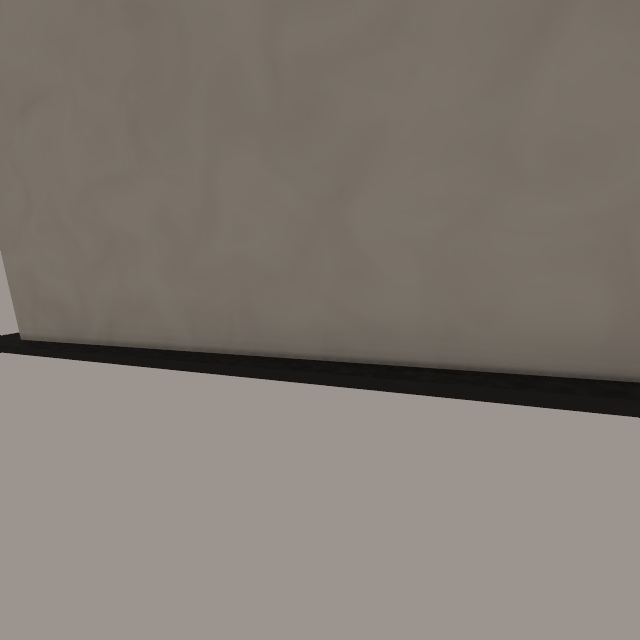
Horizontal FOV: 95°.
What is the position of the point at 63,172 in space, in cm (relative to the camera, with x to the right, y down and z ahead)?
(-146.4, -84.2, 167.3)

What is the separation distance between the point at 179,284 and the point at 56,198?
1015 mm

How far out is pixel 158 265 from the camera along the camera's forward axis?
1541 mm

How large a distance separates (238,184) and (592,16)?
1235mm

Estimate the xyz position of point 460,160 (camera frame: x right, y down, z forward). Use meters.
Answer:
(0.469, -0.533, 0.979)

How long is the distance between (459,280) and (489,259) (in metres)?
0.114

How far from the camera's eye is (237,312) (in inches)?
55.66

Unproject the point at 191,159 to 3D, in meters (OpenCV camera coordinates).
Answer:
(-0.593, -0.741, 1.353)

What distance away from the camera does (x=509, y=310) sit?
1006mm

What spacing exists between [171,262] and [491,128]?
1.463 m

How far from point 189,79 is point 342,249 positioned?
1.022 meters

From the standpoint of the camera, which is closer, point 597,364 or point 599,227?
point 599,227

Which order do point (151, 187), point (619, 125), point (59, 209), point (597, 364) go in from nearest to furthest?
point (619, 125) < point (597, 364) < point (151, 187) < point (59, 209)

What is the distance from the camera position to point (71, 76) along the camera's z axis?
59.97 inches

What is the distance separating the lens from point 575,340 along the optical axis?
3.131ft

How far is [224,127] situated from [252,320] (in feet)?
2.781

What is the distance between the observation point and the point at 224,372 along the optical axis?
131.5 cm

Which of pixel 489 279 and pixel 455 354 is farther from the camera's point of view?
pixel 455 354

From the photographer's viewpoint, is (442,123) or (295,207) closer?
(442,123)

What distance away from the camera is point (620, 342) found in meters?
0.914

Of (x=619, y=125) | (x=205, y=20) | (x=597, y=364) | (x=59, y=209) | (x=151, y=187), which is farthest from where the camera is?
(x=59, y=209)

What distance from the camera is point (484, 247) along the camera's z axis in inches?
39.33

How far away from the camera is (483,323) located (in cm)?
104.2
